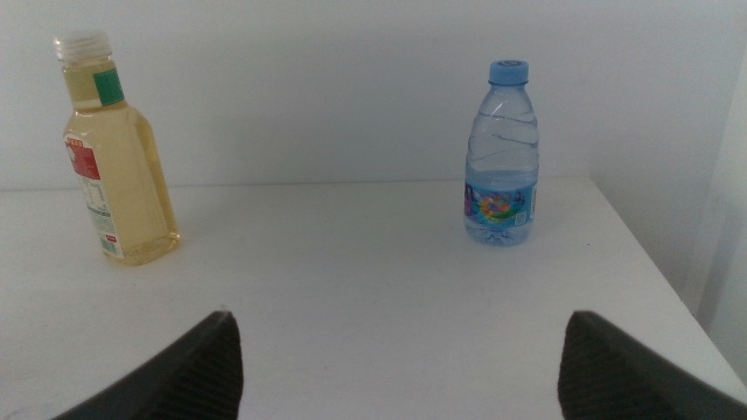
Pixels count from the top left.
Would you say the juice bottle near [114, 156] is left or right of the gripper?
Left

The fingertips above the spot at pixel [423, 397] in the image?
Yes

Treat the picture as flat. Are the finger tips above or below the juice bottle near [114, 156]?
Below

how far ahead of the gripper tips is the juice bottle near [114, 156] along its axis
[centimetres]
33.6 centimetres

